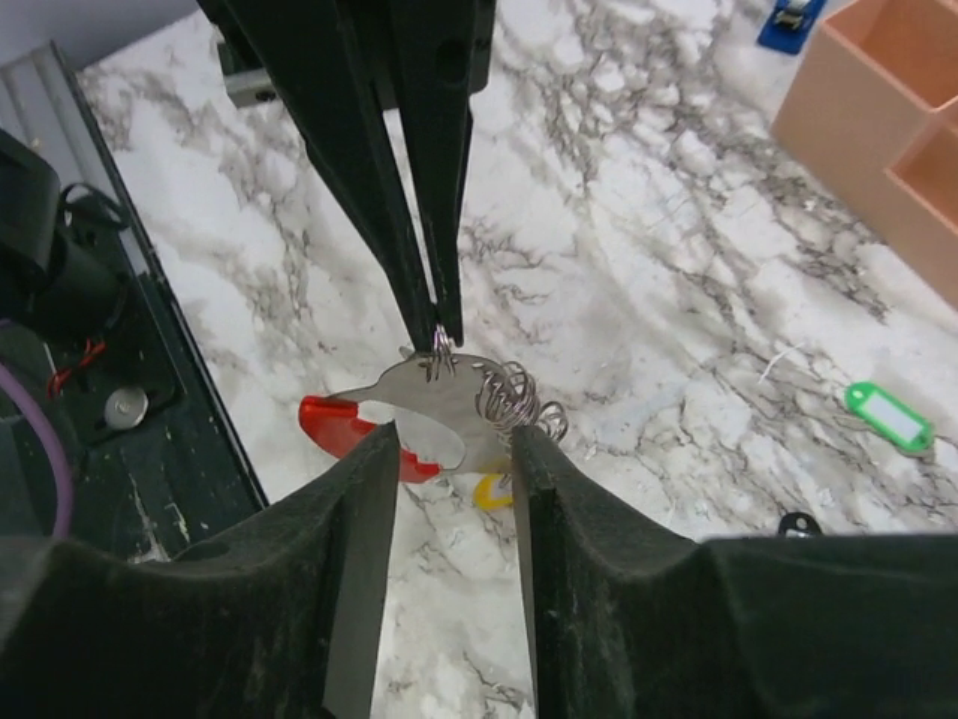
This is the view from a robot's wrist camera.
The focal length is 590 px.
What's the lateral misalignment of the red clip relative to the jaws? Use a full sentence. The off-center distance of the red clip from the gripper centerline is 4.7 cm to the left.
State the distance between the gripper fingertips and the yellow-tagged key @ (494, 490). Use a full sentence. The distance from the fingertips to the yellow-tagged key @ (494, 490) is 20.2 cm.
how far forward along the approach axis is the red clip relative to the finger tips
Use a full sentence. To be level with the red clip, the gripper must still advance 4.0 cm.
